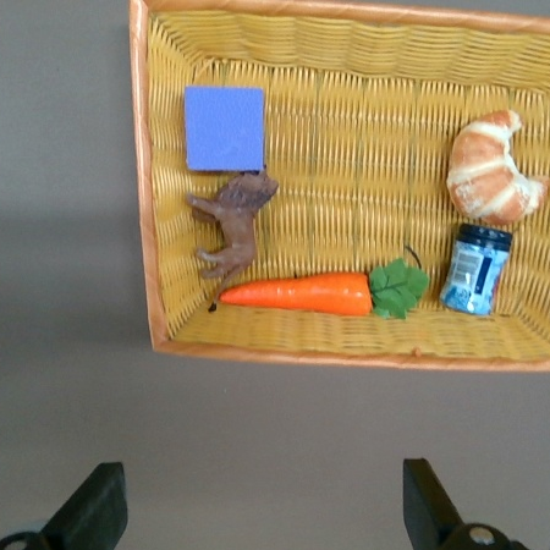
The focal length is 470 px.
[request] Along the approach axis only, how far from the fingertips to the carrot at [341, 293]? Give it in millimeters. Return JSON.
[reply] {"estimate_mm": 276}
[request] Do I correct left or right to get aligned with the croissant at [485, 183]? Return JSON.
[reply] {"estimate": "right"}
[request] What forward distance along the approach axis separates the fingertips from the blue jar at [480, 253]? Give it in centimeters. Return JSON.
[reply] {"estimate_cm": 26.2}
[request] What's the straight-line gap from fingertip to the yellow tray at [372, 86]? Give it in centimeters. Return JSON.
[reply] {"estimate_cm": 36.3}
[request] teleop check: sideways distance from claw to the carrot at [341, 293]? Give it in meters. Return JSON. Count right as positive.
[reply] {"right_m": 0.054}
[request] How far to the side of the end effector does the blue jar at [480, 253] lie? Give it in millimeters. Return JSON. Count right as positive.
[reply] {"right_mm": 176}
